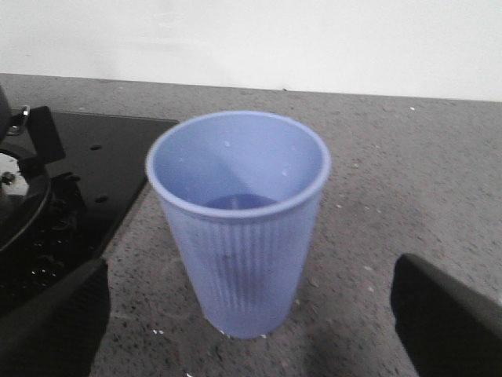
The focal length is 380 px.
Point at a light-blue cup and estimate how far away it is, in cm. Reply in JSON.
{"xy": [238, 178], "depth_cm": 22.8}
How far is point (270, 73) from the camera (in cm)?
46.9
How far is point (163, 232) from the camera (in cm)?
28.6
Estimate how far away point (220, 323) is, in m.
0.213
